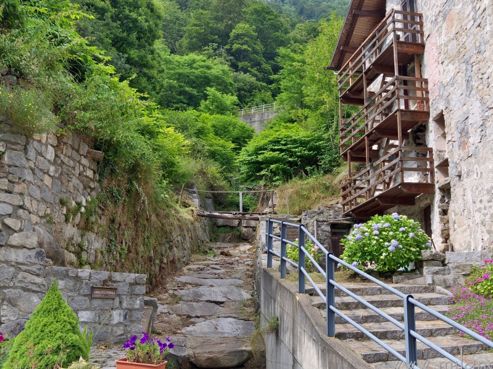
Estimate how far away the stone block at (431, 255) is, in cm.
745.7
